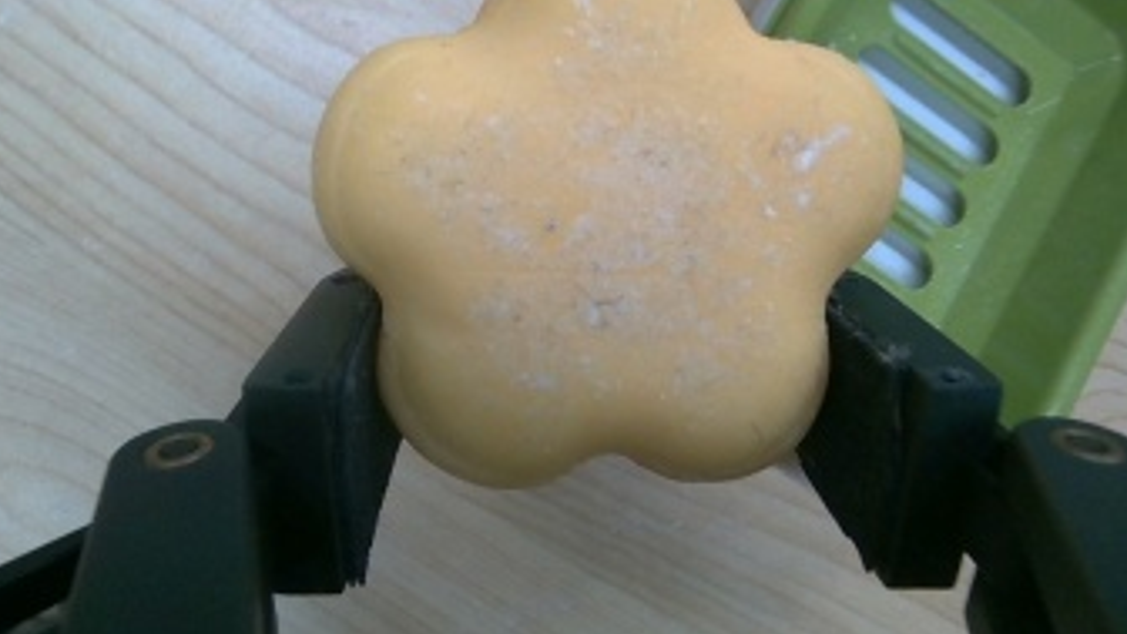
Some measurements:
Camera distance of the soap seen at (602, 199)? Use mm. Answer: It's about 70mm away.
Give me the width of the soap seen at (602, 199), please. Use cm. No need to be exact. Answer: About 6cm across.
